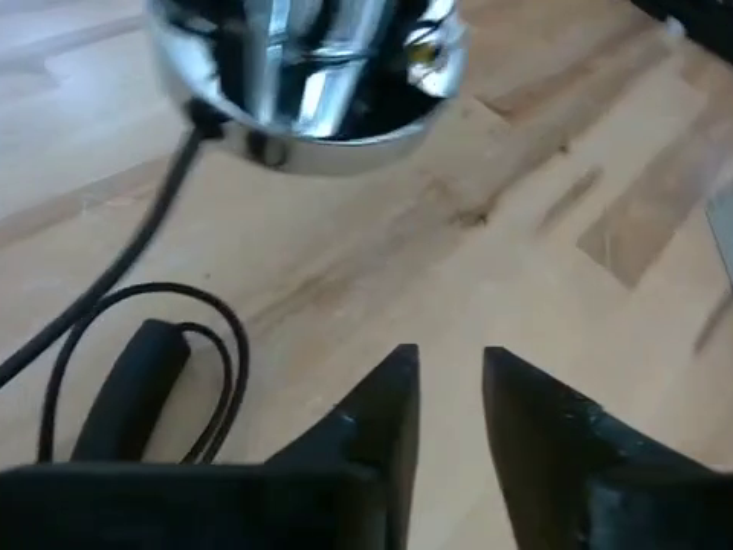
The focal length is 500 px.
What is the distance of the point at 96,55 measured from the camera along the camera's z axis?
0.305 m

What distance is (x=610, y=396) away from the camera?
243 millimetres

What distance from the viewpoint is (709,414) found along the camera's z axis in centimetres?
24.7

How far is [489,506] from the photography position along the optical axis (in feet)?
0.667

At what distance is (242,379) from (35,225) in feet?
0.405

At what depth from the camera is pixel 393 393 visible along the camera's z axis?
0.078m

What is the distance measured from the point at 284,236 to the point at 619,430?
8.40 inches

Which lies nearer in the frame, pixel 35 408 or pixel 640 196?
pixel 35 408

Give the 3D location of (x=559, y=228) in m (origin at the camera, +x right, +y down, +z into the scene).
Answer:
(0.120, -0.029, 0.301)

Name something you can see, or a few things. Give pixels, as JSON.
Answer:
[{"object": "shiny round silver disc", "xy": [310, 69]}, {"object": "thin black cord", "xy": [51, 382]}]

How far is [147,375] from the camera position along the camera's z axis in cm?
19.7

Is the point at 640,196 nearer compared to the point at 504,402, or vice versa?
the point at 504,402

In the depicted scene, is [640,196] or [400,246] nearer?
[400,246]

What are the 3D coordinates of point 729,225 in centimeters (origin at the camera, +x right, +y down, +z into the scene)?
(24.1, -3.3, 31.5)

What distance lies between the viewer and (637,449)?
2.30 inches

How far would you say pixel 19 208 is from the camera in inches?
9.40

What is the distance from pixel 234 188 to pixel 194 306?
74 millimetres

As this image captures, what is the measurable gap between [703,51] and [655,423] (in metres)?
0.431
